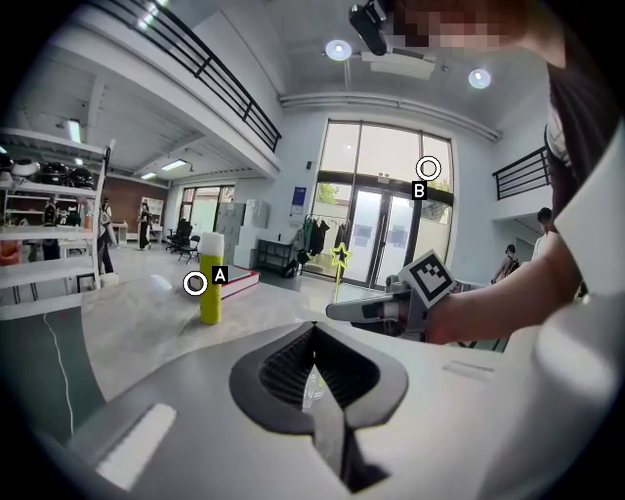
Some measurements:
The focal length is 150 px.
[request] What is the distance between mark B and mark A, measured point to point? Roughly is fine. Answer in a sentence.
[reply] Taking depth into account, mark B and mark A are 487 cm apart.
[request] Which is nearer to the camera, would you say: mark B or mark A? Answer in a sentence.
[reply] When mark B and mark A are compared by distance to the camera, the closer is mark A.
